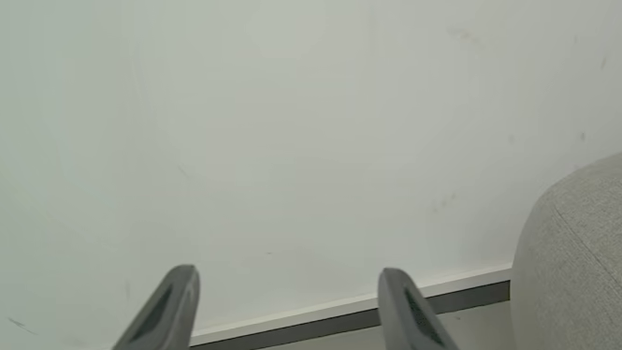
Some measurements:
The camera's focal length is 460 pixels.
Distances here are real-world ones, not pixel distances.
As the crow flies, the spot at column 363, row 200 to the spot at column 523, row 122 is 0.239 metres.
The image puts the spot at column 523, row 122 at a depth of 0.636 metres.
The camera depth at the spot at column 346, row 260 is 0.739 metres.
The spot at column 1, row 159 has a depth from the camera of 0.703 metres.
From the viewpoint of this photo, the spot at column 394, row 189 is 0.685 metres away.
